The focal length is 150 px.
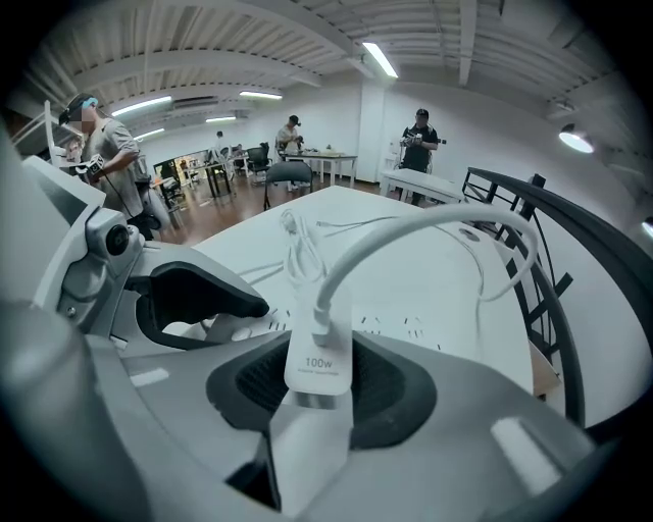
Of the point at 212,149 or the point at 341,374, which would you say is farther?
the point at 212,149

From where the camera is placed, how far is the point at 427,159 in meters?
1.580

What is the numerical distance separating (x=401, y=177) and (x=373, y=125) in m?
2.859

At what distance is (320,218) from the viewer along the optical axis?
1.174ft

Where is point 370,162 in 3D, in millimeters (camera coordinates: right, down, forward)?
(1053, -2127, 3095)

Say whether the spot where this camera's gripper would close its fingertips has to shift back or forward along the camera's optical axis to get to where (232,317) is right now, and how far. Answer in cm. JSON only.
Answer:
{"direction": "forward", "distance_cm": 2.3}

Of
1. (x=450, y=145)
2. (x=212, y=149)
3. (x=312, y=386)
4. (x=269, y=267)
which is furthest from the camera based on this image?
(x=212, y=149)

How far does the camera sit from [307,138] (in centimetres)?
351.1

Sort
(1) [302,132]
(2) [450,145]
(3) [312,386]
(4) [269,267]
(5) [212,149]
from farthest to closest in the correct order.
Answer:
(1) [302,132] > (5) [212,149] > (2) [450,145] > (4) [269,267] > (3) [312,386]

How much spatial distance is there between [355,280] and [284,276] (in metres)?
0.100

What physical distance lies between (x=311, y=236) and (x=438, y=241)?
0.917 feet

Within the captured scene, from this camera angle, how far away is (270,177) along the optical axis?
121.3 cm

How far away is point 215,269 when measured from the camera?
110 millimetres

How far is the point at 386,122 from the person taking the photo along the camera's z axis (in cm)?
247.6

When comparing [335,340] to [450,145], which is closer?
[335,340]

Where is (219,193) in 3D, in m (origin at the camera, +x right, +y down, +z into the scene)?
(-2.530, -1.525, 3.146)

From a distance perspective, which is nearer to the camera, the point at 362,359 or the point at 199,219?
the point at 362,359

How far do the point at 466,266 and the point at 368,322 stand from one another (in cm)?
25.5

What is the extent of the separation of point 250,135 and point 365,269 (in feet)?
19.916

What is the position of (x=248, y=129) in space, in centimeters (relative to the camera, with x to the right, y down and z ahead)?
(-251.7, -418.5, 392.2)

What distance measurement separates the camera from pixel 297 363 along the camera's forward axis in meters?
0.082

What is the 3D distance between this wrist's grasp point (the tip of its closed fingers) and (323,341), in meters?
0.022

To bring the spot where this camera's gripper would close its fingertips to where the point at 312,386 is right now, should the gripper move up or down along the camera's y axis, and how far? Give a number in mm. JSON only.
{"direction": "down", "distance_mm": 26}

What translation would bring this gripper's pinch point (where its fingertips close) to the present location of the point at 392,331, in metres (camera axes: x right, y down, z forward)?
(0.068, 0.016, 0.017)

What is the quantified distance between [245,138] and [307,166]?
16.487 ft

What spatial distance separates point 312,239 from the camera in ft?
0.945

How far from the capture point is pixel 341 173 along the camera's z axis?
356.5 centimetres
